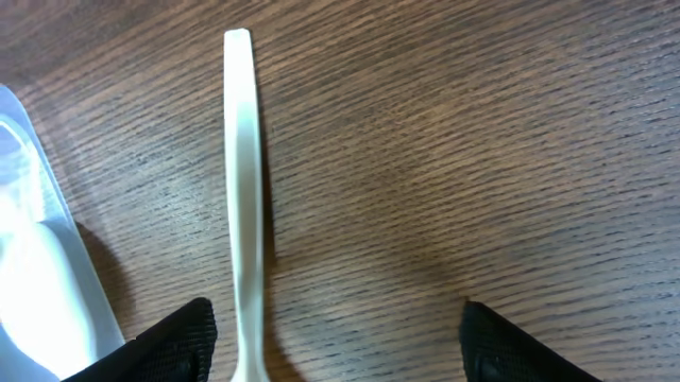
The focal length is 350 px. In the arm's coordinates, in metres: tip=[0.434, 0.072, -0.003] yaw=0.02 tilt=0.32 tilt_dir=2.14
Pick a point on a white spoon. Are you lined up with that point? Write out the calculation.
White spoon: pixel (241, 126)
Where the gripper would land: (341, 300)
Error right in the image ≈ -0.030 m
Error up in the image ≈ 0.052 m
Image right, in the arm's axes = (cos(yaw), sin(yaw)) = (cos(0.02), sin(0.02)) = (1.000, 0.020)
Image up, in the arm's axes = (-sin(yaw), cos(yaw)) = (-0.020, 1.000)
Move = error right × image right + error up × image up = -0.030 × (1.000, 0.020) + 0.052 × (-0.020, 1.000) = (-0.031, 0.051) m
New position = tip + move = (0.434, 0.072) + (-0.031, 0.051) = (0.403, 0.123) m
Length of the move = √((-0.031)² + 0.051²) = 0.060 m
Lined up (within 0.02 m)? 0.060 ≥ 0.02, so no
